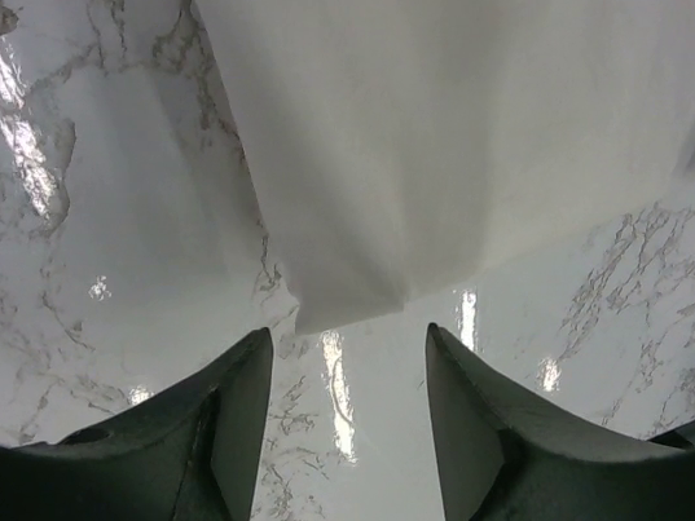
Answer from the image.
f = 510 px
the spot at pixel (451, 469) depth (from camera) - 110 mm
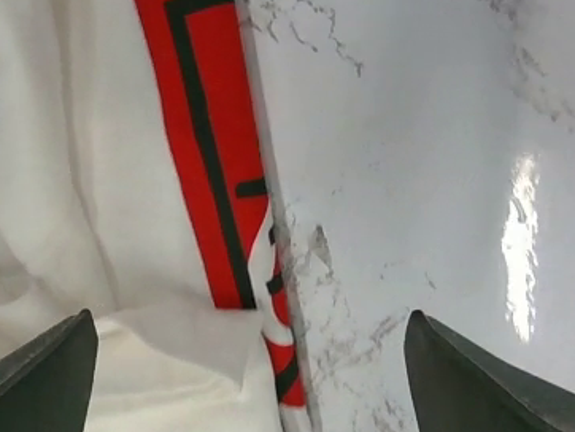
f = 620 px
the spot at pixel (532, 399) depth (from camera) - 93 mm
